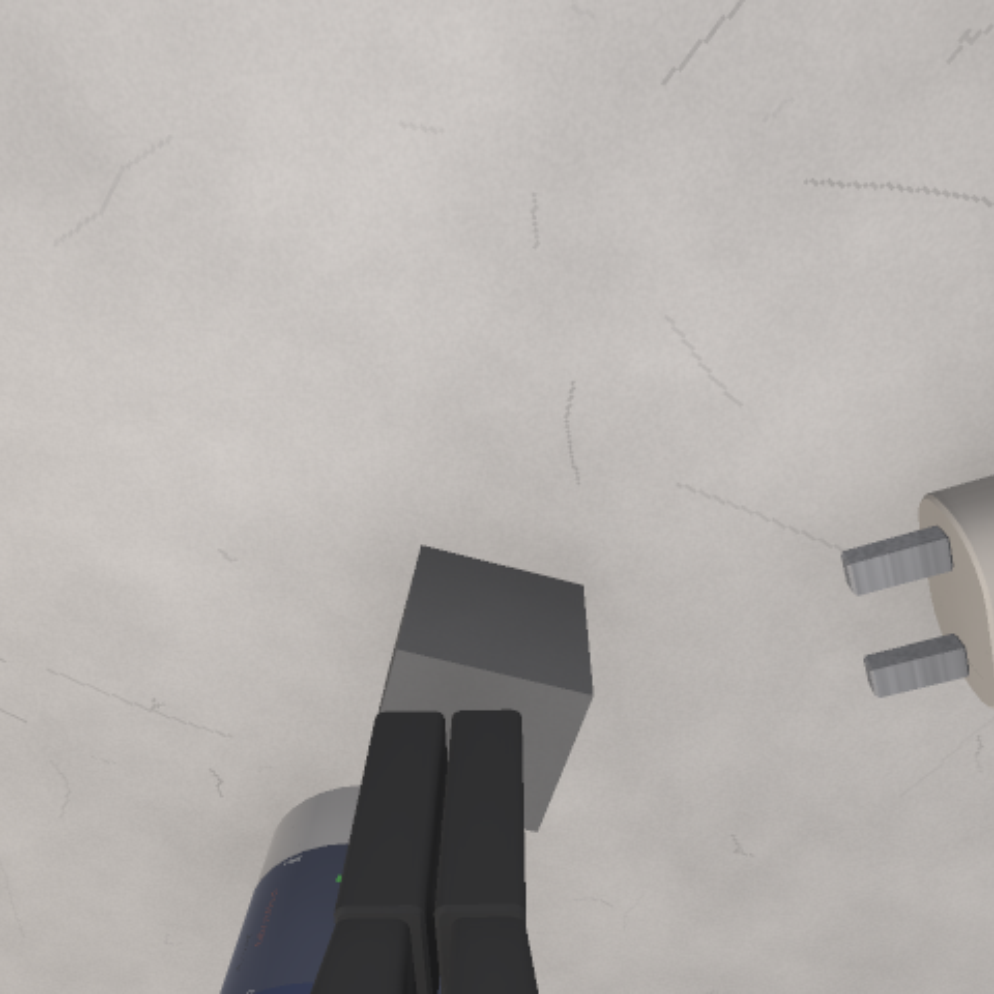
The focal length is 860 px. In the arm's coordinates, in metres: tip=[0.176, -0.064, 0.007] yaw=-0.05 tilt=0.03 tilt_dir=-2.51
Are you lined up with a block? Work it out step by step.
Block: pixel (495, 657)
Spot straight below the gripper: (458, 709)
Error right in the picture ≈ 0.006 m
Error up in the picture ≈ 0.007 m
Picture right, in the arm's axes = (cos(yaw), sin(yaw)) = (cos(-0.05), sin(-0.05)) = (0.999, -0.050)
Picture up, in the arm's axes = (-sin(yaw), cos(yaw)) = (0.050, 0.999)
Move = error right × picture right + error up × picture up = 0.006 × (0.999, -0.050) + 0.007 × (0.050, 0.999) = (0.006, 0.007) m
Goal = tip + move = (0.176, -0.064) + (0.006, 0.007) = (0.182, -0.057) m
Length of the move = √(0.006² + 0.007²) = 0.009 m
Lined up (within 0.02 m)? 0.009 < 0.02, so yes
